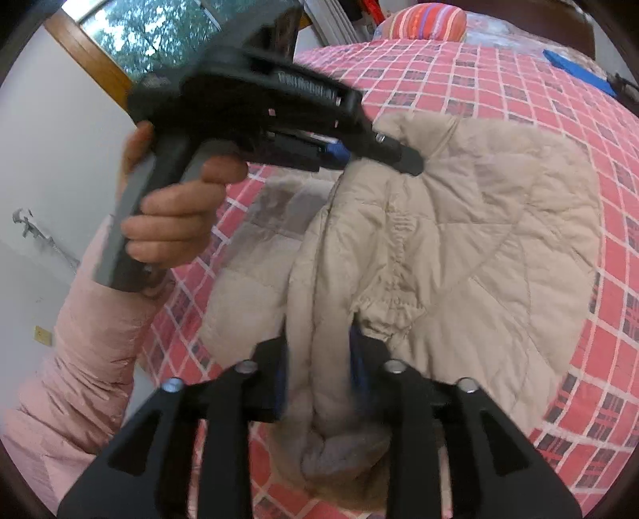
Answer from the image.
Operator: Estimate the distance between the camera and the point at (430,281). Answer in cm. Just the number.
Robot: 12.0
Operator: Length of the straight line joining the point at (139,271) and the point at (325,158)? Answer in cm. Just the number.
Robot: 14.2
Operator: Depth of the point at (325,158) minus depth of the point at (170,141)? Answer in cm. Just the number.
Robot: 6.7
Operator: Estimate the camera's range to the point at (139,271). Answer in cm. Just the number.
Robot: 11.1
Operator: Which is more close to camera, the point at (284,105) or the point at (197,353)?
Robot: point at (284,105)
